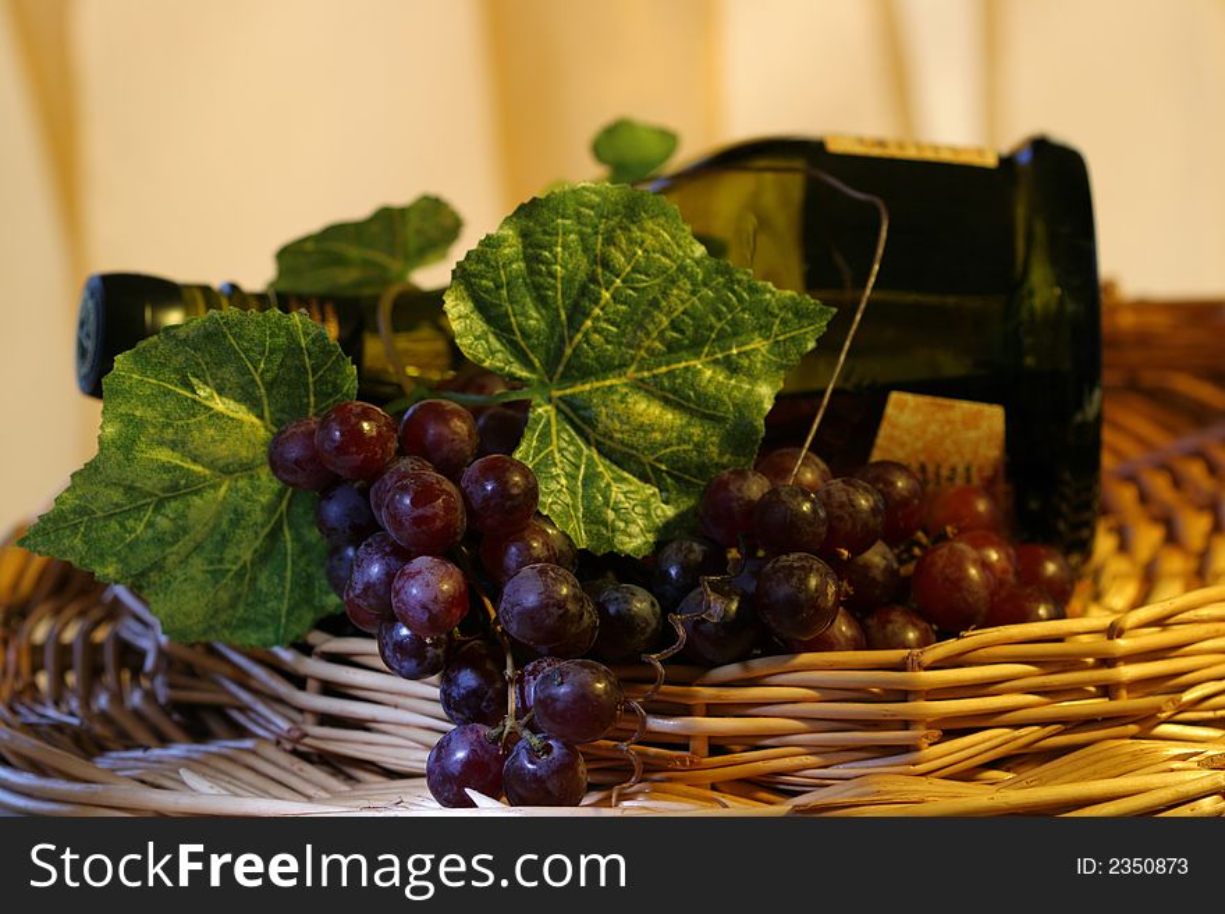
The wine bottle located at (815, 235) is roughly 8.7 cm across.
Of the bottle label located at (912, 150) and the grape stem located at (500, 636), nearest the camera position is the grape stem.
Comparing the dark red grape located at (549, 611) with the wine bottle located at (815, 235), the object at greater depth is the wine bottle.
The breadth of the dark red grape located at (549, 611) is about 2.2 cm.
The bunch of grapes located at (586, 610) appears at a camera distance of 35.2 cm.
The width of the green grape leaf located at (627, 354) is 7.8 cm.
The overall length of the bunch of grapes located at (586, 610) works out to 16.3 cm.
